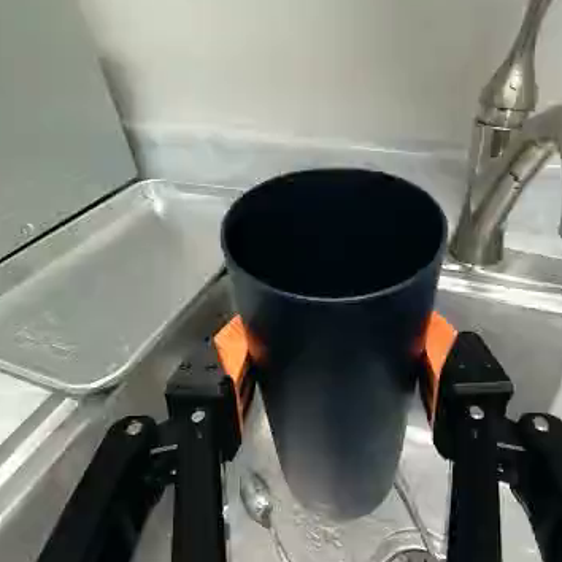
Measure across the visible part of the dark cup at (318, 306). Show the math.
Actual span ≈ 13.6 cm
Endpoints: (285, 474), (346, 169)
Span in pixels = √((346 − 285)² + (474 − 169)²) = 311 px
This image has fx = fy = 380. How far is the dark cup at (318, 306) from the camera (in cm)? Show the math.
Depth = focal length × actual span ÷ span in pixels = 380 × 13.6 ÷ 311 = 16.6 cm
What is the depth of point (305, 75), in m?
0.466
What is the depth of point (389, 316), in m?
0.107
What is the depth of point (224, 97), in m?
0.515
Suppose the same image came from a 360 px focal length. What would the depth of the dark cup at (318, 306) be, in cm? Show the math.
Depth = focal length × actual span ÷ span in pixels = 360 × 13.6 ÷ 311 = 15.7 cm
